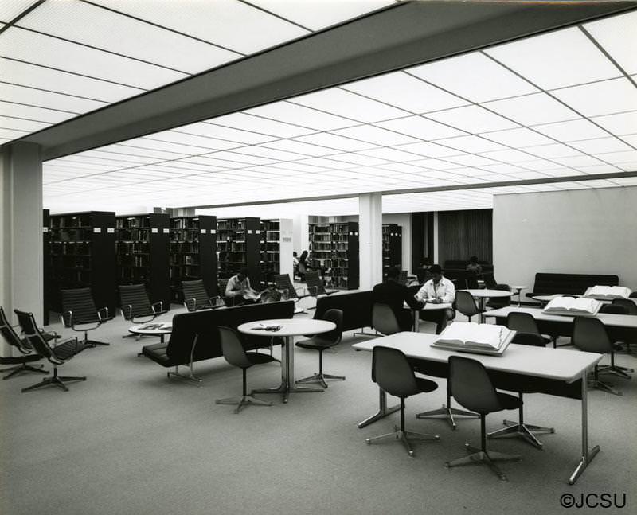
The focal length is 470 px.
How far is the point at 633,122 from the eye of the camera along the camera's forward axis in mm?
5273

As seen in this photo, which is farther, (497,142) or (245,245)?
(245,245)

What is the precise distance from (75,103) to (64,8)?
6.79ft

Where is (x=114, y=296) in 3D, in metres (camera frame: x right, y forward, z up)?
(-4.39, 10.06, -0.84)

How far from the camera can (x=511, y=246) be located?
12.8 metres

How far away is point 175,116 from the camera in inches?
219

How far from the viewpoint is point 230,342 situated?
15.2 ft

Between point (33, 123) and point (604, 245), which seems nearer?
point (33, 123)

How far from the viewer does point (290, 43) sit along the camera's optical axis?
11.3 feet

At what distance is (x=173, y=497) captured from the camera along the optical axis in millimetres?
3035

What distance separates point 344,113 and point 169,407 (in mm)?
3525

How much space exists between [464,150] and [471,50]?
3.41 m

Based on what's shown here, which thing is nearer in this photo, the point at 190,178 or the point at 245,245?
the point at 190,178

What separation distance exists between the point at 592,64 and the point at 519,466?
3.11 meters

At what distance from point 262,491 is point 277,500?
156 millimetres

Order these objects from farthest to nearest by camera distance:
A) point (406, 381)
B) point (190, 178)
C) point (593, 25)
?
point (190, 178)
point (406, 381)
point (593, 25)

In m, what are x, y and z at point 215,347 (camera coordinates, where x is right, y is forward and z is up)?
(-1.26, 5.73, -1.10)

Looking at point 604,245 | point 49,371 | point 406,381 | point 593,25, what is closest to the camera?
point 593,25

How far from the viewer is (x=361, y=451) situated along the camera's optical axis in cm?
371

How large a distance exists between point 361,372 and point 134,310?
173 inches

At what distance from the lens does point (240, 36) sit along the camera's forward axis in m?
3.24

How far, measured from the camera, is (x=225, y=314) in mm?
5746

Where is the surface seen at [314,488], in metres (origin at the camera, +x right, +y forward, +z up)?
(-0.02, 3.14, -1.55)
